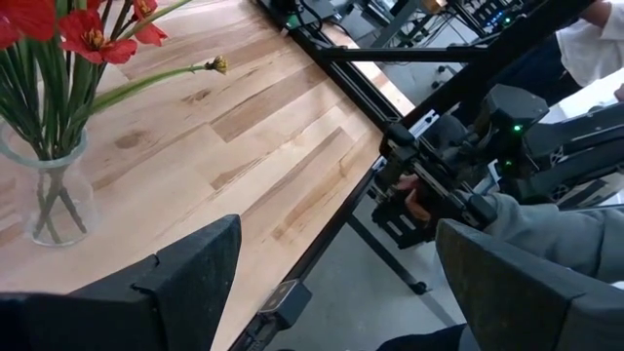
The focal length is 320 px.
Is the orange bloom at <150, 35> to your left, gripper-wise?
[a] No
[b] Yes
[b] Yes
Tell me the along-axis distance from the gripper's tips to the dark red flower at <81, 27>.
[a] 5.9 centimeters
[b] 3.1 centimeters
[a] 5.9 centimeters
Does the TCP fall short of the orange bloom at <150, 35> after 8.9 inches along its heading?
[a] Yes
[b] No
[b] No
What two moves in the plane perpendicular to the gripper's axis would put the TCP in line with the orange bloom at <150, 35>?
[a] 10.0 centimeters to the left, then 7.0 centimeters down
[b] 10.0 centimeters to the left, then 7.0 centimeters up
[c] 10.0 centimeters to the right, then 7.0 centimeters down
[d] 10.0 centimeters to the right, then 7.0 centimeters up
[b] 10.0 centimeters to the left, then 7.0 centimeters up
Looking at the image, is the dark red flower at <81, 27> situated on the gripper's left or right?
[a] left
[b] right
[a] left
